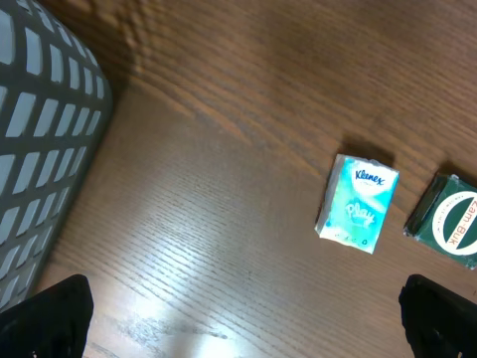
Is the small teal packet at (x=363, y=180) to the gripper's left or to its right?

right

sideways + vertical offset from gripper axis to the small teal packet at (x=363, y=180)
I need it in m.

right 0.102 m, down 0.049 m

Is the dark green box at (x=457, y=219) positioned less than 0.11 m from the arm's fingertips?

no

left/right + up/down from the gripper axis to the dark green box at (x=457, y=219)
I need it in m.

right 0.186 m, down 0.080 m

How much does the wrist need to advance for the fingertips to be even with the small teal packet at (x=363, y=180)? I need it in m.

0.175 m

